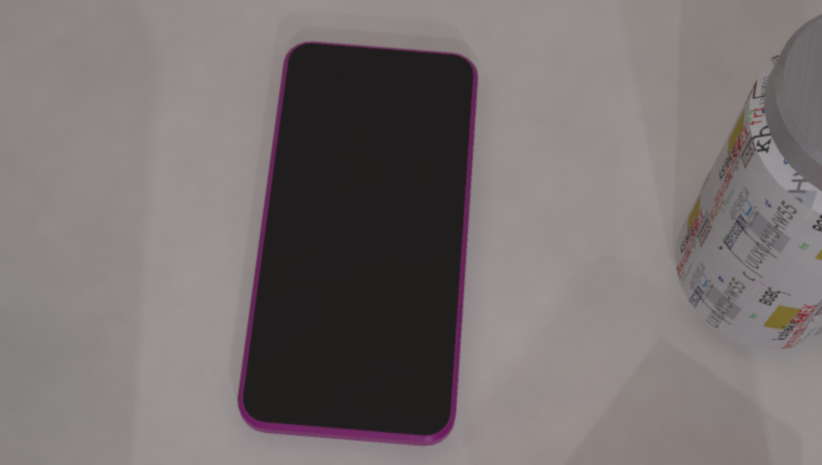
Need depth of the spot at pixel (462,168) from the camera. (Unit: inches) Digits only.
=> 20
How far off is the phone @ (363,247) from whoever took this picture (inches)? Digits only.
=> 19
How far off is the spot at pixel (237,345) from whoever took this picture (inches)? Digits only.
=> 19
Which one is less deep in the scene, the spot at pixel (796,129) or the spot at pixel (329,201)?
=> spot at pixel (796,129)
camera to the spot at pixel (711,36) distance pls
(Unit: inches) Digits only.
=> 21
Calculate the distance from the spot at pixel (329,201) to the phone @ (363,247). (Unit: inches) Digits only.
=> 1
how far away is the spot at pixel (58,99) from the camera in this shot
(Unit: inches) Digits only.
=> 21
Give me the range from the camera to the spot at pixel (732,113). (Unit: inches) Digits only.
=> 21
